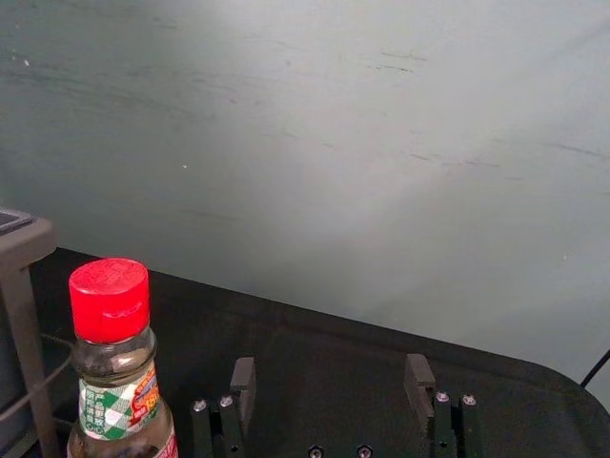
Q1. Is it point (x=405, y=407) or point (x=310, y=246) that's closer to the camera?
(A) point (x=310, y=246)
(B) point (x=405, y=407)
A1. (B)

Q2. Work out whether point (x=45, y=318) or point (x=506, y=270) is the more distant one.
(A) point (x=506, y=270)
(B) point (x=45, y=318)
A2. (A)

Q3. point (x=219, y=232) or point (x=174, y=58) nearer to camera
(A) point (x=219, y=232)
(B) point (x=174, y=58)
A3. (B)

